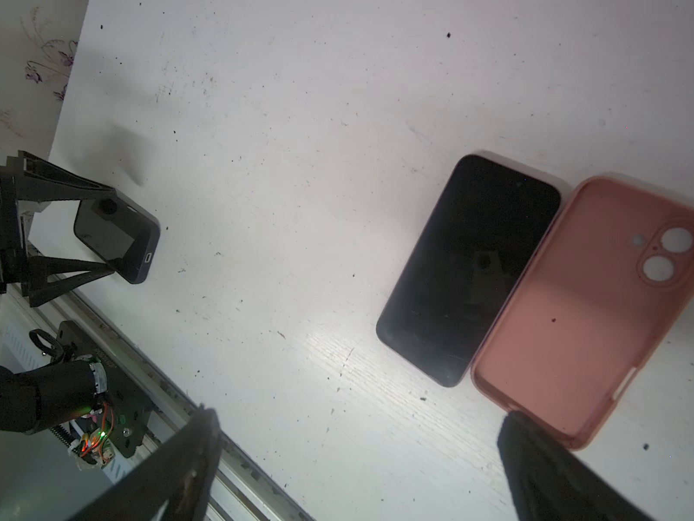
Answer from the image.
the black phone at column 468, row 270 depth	8.0 in.
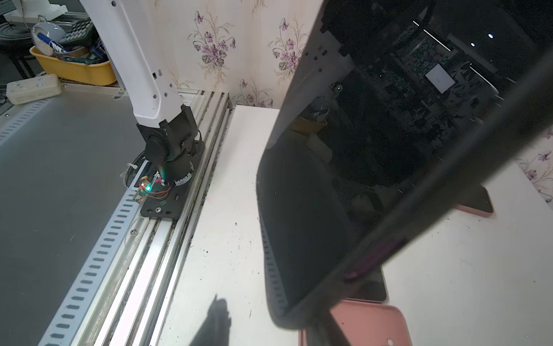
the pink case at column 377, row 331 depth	13.9 in.
